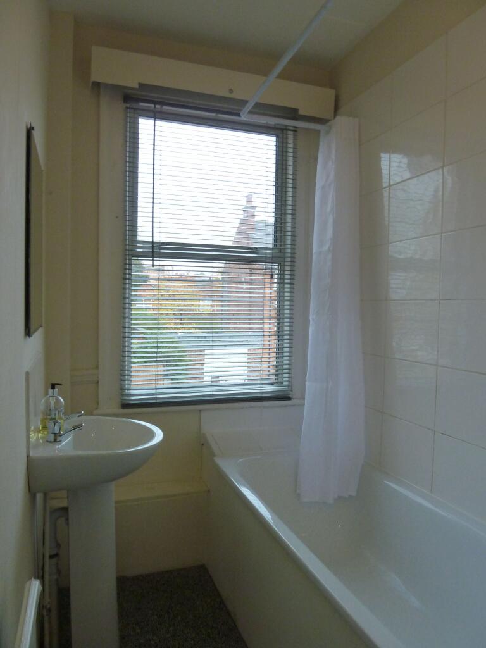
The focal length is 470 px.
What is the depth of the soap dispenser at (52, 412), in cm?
162.7
